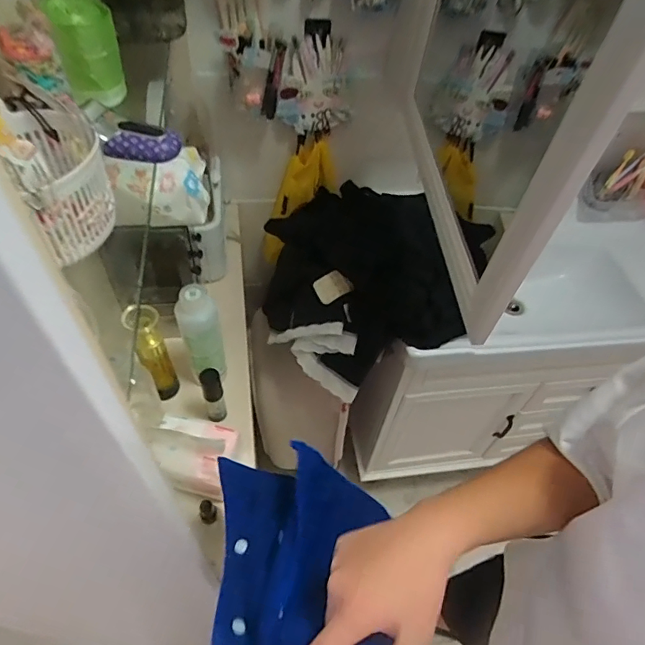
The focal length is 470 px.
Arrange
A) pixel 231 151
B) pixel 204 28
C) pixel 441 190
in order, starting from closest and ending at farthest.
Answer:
pixel 441 190 < pixel 204 28 < pixel 231 151

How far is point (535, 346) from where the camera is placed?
0.913 m

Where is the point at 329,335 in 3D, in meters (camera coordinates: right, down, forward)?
(0.012, 0.024, 0.866)

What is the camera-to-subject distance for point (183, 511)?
2.105 feet

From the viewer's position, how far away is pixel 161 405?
0.756m

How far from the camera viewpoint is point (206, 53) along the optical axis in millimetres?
821

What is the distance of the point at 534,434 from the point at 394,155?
0.832 meters

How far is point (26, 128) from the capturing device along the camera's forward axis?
40.4cm

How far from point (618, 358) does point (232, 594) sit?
0.938m

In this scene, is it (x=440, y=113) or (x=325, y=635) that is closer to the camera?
(x=325, y=635)

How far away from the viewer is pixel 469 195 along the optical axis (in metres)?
1.103

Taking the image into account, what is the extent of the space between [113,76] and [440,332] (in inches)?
25.70

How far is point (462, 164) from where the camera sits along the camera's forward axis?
1.011 m

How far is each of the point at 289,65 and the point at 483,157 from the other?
446 mm

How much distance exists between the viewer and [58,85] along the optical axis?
0.403 m

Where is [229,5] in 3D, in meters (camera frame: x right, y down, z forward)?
(-0.157, -0.532, 0.782)

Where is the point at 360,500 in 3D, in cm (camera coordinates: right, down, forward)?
(4.8, 22.5, 58.6)

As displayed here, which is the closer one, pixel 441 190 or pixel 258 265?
pixel 441 190

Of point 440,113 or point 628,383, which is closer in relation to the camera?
point 628,383

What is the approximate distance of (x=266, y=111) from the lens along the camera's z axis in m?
0.878

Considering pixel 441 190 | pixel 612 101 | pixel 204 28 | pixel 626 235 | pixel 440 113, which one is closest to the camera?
pixel 612 101

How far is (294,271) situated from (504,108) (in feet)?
1.766

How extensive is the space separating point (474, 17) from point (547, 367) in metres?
0.699
